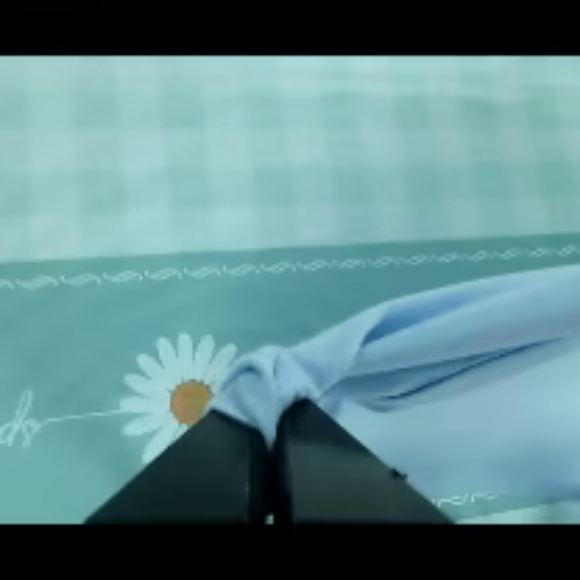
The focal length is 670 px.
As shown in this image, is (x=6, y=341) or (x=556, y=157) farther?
(x=556, y=157)

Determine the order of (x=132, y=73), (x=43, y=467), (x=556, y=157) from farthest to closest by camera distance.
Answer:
(x=556, y=157) > (x=132, y=73) > (x=43, y=467)

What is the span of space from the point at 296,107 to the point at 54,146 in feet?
0.749

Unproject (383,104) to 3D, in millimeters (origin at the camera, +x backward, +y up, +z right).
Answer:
(-675, 186, 93)

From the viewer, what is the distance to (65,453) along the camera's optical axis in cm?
52.8

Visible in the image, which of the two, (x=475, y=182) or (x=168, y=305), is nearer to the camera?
(x=168, y=305)

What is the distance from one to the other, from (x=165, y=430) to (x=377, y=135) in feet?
1.144

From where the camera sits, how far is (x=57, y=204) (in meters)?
0.567

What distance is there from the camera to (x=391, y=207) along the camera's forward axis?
651mm

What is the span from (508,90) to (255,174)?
30.2 cm

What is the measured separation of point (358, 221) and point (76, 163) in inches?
10.26

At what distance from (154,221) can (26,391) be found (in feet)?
0.583

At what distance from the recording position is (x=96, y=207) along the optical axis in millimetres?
575

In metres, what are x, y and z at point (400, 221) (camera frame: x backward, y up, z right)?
(-0.650, 0.066, 0.106)

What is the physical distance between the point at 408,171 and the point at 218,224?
200 mm

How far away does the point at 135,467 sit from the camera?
0.541 m

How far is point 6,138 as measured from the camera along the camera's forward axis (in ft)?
1.868

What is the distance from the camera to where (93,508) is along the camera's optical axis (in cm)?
52.8

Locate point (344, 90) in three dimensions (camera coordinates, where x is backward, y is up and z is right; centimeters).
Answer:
(-66.7, 19.8, 5.4)

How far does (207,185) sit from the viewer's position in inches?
23.89

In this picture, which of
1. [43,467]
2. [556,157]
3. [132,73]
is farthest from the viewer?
[556,157]

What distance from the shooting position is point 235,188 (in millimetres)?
613
